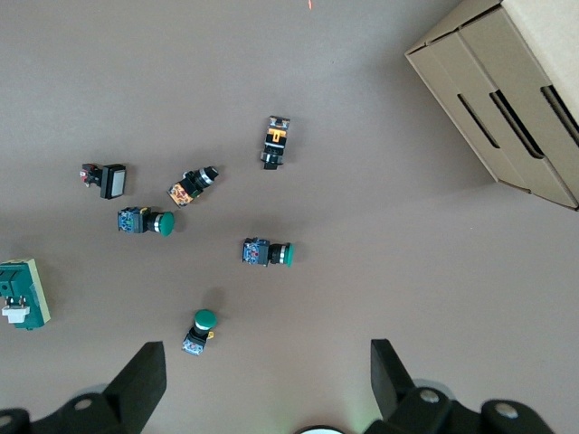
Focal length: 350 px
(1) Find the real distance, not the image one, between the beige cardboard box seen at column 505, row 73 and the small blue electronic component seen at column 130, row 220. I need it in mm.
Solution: 512 mm
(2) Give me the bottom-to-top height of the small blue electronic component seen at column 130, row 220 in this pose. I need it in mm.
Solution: 32 mm
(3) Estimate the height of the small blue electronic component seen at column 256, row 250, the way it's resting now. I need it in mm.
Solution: 30 mm
